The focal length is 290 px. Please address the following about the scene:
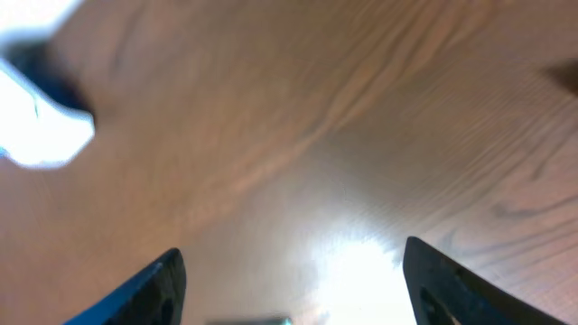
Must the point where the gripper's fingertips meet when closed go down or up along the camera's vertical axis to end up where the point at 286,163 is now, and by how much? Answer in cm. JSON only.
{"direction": "up", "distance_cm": 3.2}

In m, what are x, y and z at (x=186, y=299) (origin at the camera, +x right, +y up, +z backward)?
(-0.143, -0.198, -0.418)

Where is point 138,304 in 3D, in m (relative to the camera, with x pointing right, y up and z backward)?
(-0.035, -0.034, -0.068)

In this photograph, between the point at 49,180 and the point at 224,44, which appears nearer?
the point at 224,44

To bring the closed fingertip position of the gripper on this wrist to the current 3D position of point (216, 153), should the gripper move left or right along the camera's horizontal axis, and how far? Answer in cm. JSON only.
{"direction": "left", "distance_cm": 9.2}

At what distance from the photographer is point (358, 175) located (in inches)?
14.20

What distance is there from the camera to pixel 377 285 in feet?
1.23

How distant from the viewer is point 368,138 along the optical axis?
1.161ft

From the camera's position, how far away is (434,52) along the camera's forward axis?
0.33 metres

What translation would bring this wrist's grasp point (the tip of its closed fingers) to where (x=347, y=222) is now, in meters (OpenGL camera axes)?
(0.077, -0.042, -0.275)

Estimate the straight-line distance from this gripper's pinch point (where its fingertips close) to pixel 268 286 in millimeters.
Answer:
331

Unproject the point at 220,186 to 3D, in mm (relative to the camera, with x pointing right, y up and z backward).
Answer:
(-87, -33, -389)

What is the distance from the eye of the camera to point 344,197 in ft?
1.20

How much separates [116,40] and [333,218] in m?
0.37

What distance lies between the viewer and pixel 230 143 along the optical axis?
0.38 meters

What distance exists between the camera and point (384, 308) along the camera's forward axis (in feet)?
1.24

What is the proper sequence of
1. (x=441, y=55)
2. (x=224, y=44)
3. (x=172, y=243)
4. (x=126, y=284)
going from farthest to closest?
1. (x=172, y=243)
2. (x=224, y=44)
3. (x=441, y=55)
4. (x=126, y=284)

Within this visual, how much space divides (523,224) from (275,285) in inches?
12.26

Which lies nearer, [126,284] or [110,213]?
[126,284]

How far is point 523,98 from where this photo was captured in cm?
32.3

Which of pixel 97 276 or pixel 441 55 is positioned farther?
pixel 97 276

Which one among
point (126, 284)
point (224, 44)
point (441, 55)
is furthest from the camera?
point (224, 44)

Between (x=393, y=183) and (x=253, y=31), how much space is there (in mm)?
253

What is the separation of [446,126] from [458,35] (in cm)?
10.2

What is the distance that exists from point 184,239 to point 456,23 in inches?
16.98

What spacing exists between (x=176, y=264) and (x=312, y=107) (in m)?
0.29

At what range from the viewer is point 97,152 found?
0.41 metres
